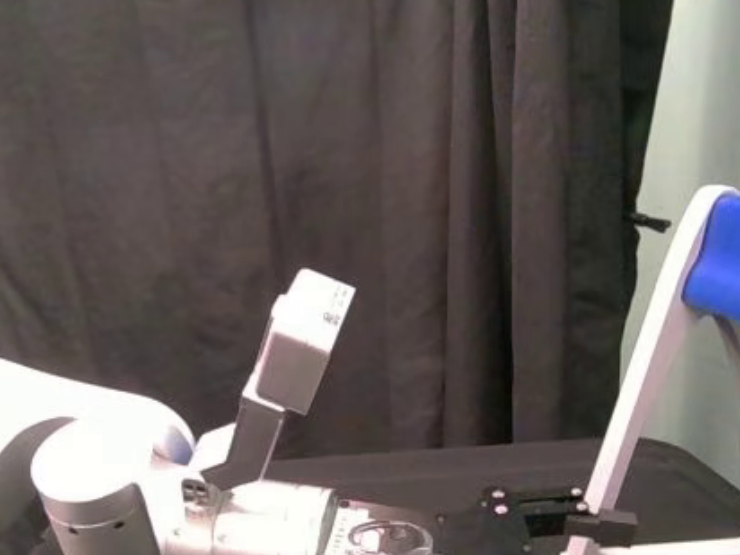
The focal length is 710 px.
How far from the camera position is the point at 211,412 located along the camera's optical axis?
4.099ft

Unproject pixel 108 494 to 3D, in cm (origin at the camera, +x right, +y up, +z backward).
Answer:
(-12.4, -10.3, -32.2)

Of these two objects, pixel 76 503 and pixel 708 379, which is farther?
pixel 708 379

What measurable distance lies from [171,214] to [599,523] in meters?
0.975

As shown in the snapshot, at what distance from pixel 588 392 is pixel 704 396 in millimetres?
440

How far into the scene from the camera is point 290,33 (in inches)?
44.17

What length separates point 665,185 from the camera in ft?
4.149

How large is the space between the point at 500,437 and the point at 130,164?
2.416 ft

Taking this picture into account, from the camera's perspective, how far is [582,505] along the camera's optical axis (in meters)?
0.356

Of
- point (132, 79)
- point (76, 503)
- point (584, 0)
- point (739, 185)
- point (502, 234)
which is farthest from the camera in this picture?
point (132, 79)

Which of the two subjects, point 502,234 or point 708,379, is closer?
point 502,234

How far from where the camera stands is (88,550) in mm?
333

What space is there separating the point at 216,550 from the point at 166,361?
3.140 feet

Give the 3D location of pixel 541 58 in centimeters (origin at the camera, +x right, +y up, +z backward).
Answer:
(19.3, 24.7, -82.8)

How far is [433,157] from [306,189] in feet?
0.743

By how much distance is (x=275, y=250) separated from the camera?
3.889 feet

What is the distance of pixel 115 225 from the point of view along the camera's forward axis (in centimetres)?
119.2

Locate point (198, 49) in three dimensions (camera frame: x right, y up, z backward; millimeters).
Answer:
(-272, 359, -1132)

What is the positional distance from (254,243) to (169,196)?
0.525 ft

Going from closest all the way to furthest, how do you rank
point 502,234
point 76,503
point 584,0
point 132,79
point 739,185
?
point 76,503 < point 584,0 < point 502,234 < point 739,185 < point 132,79

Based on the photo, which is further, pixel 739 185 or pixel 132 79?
pixel 132 79

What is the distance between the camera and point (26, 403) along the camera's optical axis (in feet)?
1.240

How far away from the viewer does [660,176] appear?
1284 millimetres
